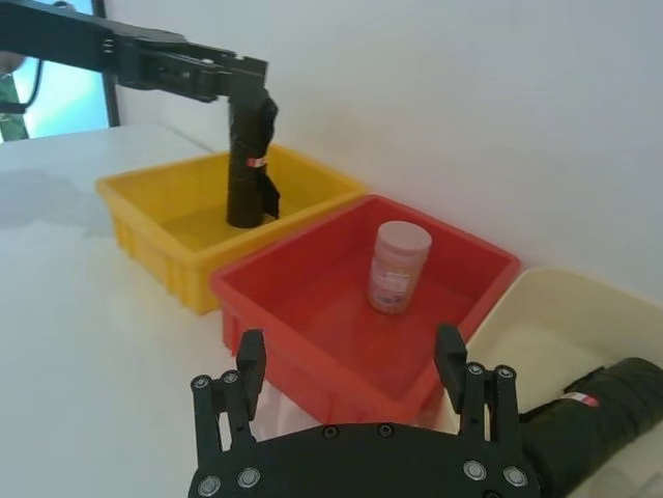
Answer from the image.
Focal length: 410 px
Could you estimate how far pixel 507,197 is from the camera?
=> 40.5 centimeters
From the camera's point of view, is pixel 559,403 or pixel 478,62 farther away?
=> Pixel 478,62
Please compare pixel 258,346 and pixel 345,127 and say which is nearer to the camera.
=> Pixel 258,346
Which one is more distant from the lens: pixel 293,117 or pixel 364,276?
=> Pixel 293,117
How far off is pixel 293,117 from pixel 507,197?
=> 29.8 centimeters
